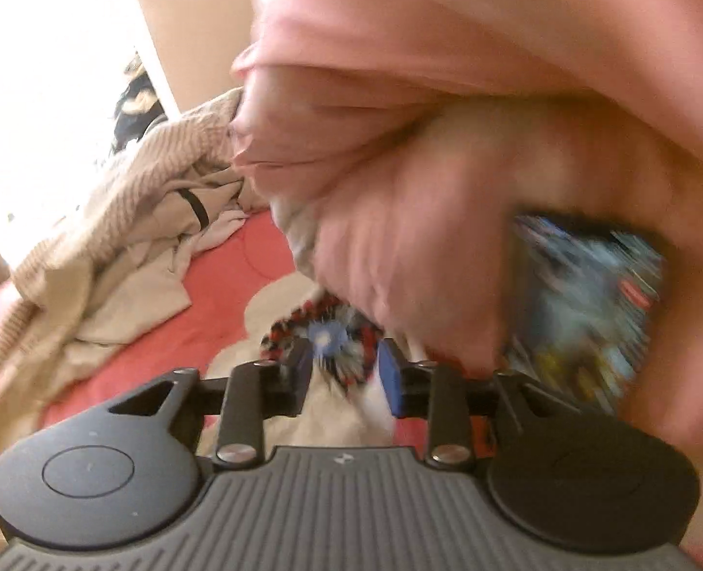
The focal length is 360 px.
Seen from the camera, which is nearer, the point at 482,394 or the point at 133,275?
the point at 482,394

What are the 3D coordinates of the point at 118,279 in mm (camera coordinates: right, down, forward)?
(-293, -9, 389)

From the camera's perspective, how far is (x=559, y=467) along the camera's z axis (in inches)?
1.97

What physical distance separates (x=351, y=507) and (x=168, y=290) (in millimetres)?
436

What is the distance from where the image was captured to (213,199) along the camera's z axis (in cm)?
47.8

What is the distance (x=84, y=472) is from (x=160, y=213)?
0.448m

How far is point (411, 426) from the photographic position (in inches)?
8.82

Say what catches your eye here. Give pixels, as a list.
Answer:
- phone (585, 302)
- pink sleeve (435, 60)

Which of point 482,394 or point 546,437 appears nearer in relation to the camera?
point 546,437

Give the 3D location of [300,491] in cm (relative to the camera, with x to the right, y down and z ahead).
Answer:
(-0.8, 3.2, 5.0)

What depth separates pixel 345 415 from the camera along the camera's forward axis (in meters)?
0.249

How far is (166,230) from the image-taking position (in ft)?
1.410

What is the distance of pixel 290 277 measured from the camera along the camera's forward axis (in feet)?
1.281

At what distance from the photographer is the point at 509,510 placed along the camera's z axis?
4.3 centimetres

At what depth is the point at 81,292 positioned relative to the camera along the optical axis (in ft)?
1.231

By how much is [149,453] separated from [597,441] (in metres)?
0.085

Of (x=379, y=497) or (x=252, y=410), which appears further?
(x=252, y=410)

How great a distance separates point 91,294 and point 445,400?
18.23 inches
